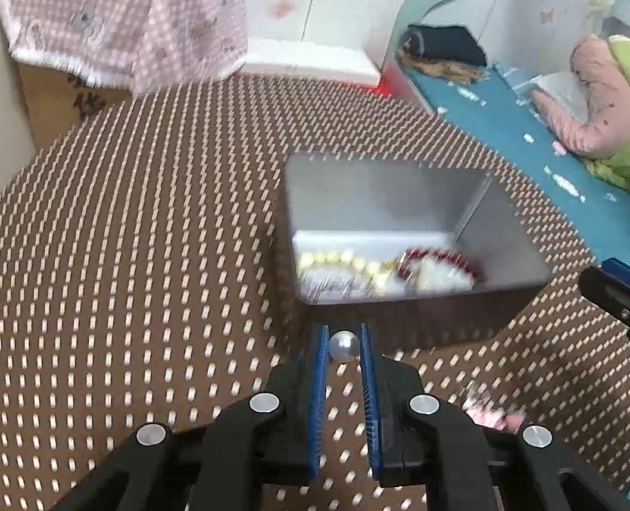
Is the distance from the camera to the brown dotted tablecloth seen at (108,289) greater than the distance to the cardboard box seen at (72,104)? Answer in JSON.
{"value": false}
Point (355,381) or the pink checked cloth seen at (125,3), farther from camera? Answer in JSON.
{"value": "pink checked cloth seen at (125,3)"}
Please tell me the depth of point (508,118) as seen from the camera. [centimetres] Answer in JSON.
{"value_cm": 118}
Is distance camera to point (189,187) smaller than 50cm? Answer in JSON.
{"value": true}
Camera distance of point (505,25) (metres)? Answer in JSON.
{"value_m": 1.33}
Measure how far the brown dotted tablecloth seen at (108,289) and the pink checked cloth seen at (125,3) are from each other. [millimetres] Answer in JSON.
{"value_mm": 696}
